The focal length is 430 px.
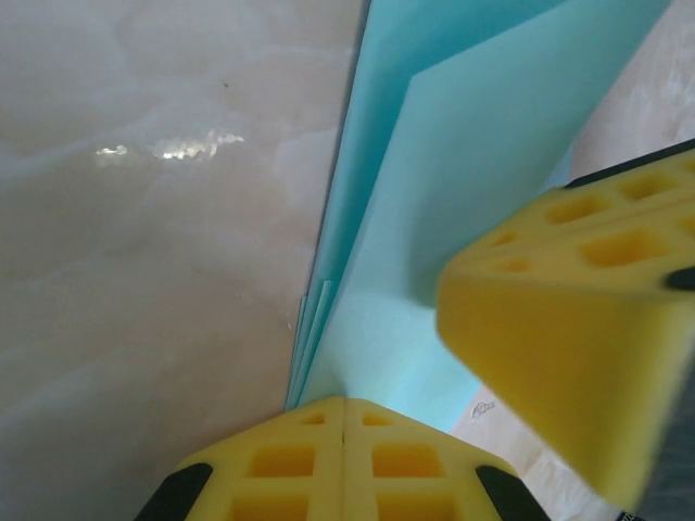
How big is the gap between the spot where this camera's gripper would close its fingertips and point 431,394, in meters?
0.031

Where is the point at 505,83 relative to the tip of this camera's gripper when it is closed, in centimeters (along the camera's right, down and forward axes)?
(3.7, -7.6, 0.4)

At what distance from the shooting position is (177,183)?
0.203 feet

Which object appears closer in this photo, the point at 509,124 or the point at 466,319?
the point at 466,319

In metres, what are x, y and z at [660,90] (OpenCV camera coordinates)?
(0.131, -0.071, 0.172)

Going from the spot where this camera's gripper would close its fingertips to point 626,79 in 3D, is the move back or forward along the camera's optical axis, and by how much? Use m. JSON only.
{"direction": "forward", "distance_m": 0.055}

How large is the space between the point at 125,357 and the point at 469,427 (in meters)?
0.111

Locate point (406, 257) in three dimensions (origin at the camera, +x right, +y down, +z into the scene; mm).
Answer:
(14, -1, 93)

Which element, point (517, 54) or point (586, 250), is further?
point (517, 54)

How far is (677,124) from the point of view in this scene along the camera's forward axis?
195mm

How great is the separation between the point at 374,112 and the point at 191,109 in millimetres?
34

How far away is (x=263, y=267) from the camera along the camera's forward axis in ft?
0.243

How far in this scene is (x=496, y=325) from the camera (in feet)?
0.228

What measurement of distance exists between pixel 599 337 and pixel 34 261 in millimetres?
71

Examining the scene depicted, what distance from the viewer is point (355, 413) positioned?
0.082 meters

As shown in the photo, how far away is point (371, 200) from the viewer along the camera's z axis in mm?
84

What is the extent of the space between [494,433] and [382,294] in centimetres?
9.1

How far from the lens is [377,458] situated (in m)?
0.071

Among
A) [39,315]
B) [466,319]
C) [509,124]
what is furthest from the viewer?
[509,124]

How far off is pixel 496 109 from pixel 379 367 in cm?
6.5

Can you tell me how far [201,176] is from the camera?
0.064 metres

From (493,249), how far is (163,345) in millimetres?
62

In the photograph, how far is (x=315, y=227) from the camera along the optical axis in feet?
0.260

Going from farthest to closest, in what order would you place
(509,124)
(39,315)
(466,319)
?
1. (509,124)
2. (466,319)
3. (39,315)

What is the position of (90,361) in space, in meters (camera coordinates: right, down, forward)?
(-0.035, 0.014, 0.060)

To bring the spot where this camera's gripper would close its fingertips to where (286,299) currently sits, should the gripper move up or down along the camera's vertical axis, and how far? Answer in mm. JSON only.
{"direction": "up", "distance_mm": 28}
